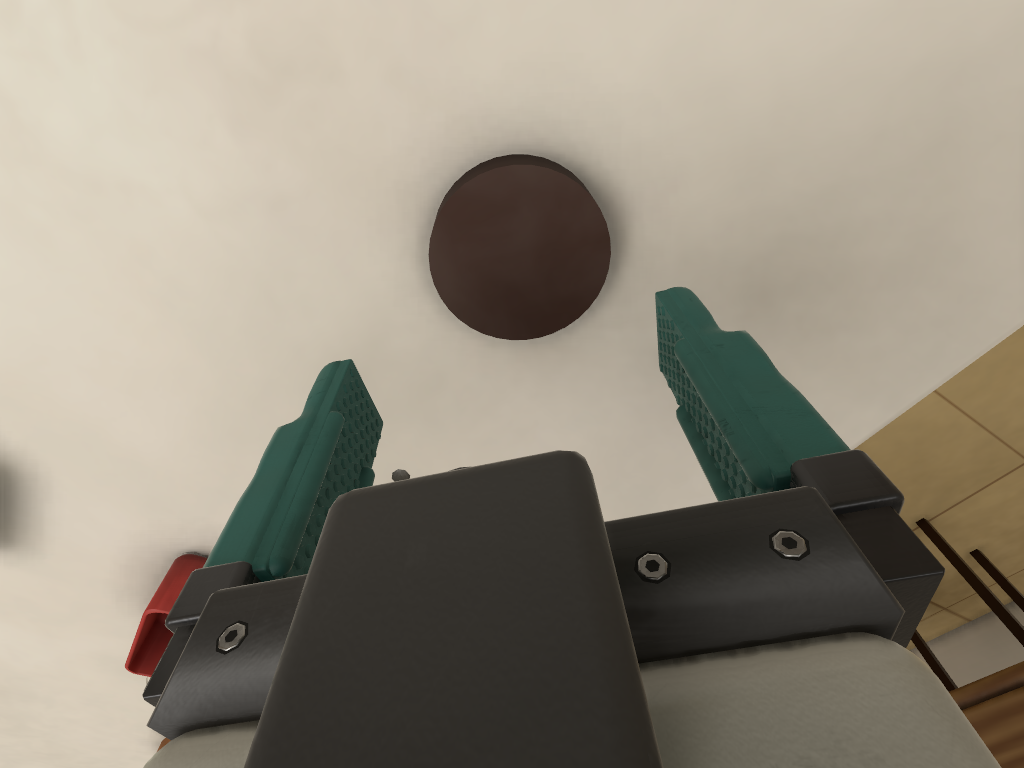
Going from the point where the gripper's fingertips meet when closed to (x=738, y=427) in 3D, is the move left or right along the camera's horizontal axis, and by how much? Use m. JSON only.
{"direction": "right", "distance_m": 0.045}

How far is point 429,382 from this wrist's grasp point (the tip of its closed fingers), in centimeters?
12.6

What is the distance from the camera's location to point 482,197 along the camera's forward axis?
19.9 cm

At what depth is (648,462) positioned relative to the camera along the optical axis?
0.32 meters

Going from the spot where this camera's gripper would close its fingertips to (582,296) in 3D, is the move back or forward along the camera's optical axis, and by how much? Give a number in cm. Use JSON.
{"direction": "forward", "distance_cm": 6.8}

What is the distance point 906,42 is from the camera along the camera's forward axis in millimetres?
191

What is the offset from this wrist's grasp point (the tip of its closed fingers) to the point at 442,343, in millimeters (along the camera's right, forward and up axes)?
(-36, 103, 15)

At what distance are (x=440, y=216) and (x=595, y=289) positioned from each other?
0.250 feet

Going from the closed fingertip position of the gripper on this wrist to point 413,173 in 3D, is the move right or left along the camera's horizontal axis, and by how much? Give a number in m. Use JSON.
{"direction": "left", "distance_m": 0.041}

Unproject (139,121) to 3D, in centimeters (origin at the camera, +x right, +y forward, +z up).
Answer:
(-14.9, 19.5, 10.5)

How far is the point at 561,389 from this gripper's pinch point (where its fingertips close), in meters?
0.13

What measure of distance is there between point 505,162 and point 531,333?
0.08 m

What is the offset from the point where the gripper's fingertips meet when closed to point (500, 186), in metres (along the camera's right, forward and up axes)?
(-0.004, 0.038, 0.072)

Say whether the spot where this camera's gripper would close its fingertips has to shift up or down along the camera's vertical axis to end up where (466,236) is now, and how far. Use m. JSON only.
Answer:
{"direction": "up", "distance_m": 0.056}

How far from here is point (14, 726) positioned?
510mm

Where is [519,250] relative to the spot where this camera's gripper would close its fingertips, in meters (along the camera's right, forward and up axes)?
(0.004, 0.054, 0.051)

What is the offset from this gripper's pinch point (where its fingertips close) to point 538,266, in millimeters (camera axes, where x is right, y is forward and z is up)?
(13, 59, 45)

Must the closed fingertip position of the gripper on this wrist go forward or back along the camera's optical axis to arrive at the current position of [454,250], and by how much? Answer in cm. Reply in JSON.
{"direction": "forward", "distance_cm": 5.3}

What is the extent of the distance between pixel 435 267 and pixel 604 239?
0.07m

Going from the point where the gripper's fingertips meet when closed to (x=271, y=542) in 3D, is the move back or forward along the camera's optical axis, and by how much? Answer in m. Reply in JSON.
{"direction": "back", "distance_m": 0.060}
